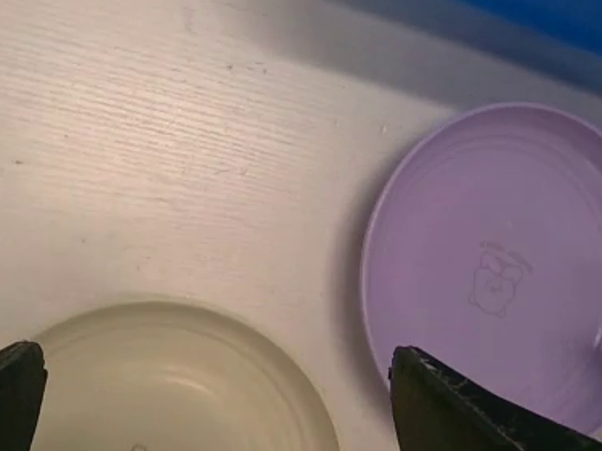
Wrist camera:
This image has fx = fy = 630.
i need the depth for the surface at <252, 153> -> 33.3 cm
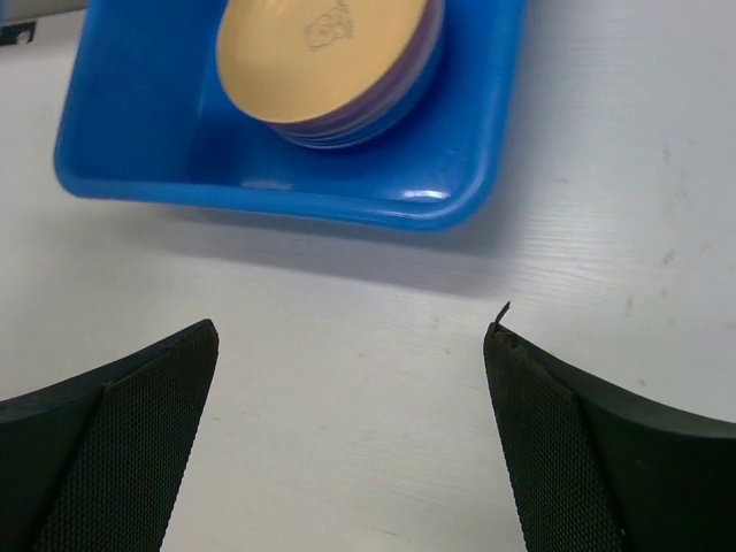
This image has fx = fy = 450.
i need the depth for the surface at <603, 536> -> 7.6 cm
